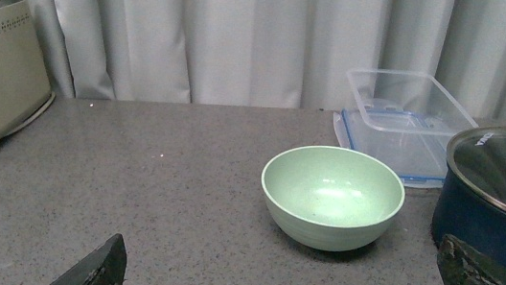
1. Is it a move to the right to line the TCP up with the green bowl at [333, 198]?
Yep
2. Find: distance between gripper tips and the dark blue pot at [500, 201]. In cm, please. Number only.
26.8
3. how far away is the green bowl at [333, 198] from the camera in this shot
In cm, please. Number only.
42.5
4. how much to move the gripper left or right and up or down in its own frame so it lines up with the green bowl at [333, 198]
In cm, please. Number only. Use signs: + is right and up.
9.1, -18.1
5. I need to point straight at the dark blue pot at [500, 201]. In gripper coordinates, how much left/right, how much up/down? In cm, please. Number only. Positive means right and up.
18.9, -10.4
